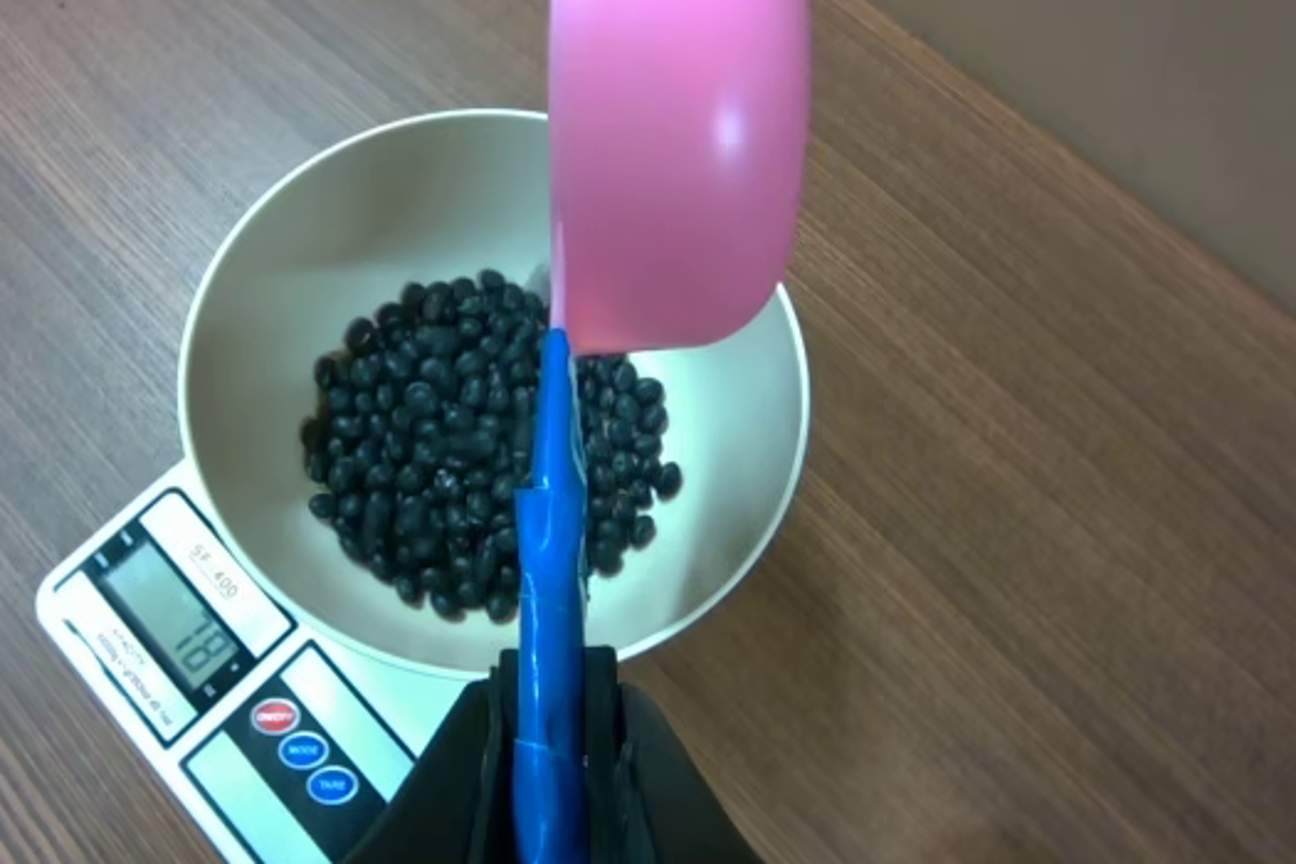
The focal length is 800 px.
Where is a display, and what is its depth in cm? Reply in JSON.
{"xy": [149, 588], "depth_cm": 26.7}
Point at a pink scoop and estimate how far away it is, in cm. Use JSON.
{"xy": [680, 58], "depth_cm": 10.8}
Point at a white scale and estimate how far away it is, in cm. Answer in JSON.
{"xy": [280, 726], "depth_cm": 25.4}
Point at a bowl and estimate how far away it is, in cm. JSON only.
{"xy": [415, 206], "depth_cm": 26.4}
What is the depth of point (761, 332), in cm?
23.7
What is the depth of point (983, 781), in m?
0.283
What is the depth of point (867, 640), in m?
0.298
